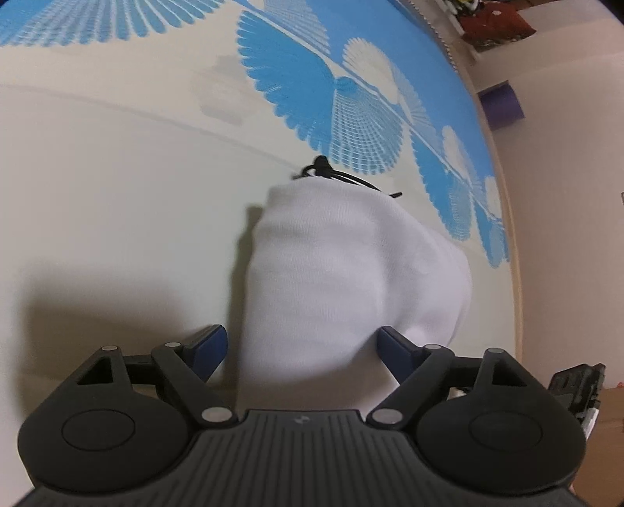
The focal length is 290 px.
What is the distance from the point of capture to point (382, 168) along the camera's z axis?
308 mm

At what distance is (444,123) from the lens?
21.32 inches

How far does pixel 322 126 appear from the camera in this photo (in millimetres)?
249

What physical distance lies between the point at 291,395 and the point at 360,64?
1.303 feet

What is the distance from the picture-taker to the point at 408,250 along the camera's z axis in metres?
0.152

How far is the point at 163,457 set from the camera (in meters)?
0.042

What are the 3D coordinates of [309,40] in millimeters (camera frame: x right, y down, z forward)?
(3, -249, 261)

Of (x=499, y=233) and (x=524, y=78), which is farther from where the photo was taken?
(x=524, y=78)

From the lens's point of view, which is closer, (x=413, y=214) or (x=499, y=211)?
(x=413, y=214)

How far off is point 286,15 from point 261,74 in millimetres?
128

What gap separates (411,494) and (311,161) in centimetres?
22.9

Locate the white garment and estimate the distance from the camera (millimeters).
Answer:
[351, 273], 145 millimeters

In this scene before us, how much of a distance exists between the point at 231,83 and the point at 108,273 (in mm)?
161

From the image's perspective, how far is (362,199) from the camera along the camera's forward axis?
15.4 centimetres

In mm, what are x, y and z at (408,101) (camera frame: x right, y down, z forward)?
(170, -265, 411)

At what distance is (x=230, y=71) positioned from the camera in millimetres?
185

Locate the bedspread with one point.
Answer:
(98, 176)

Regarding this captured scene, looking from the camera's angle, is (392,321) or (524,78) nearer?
(392,321)

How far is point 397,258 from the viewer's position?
152mm
